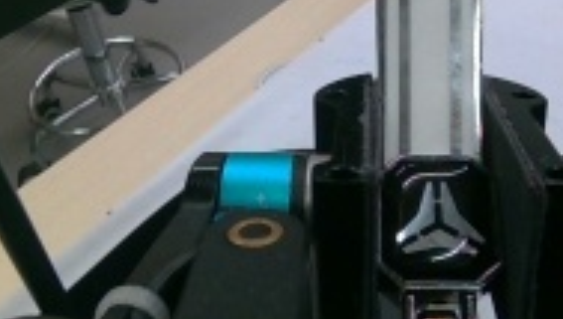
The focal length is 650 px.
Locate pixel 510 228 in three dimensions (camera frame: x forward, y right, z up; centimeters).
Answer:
(8.0, 2.9, -0.9)

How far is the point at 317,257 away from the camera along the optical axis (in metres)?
0.080

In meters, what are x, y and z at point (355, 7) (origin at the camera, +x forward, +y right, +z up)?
(0.552, 0.066, 0.132)

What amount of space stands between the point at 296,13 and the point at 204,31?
4.093ft

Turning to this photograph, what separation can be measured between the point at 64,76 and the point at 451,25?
60.62 inches

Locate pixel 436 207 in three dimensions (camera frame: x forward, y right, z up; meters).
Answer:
(0.086, 0.021, -0.006)

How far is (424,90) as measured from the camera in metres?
0.089

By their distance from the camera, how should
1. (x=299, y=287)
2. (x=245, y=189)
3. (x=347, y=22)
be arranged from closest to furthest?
(x=299, y=287) → (x=245, y=189) → (x=347, y=22)

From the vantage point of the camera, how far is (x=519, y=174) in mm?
76

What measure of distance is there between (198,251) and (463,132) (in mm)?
41

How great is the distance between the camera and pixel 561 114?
1.292 ft

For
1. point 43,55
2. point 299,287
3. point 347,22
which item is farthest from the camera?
point 43,55

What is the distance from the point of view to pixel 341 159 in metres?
0.081

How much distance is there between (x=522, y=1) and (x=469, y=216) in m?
0.464

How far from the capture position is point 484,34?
467mm

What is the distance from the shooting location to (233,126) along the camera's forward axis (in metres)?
0.425

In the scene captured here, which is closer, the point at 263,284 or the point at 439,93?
the point at 263,284

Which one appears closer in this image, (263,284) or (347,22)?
(263,284)

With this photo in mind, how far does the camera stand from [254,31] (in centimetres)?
54.1

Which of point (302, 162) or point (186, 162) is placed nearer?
point (302, 162)

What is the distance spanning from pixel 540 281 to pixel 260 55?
1.482 feet

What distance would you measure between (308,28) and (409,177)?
0.462m

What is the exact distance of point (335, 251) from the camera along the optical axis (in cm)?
7.9
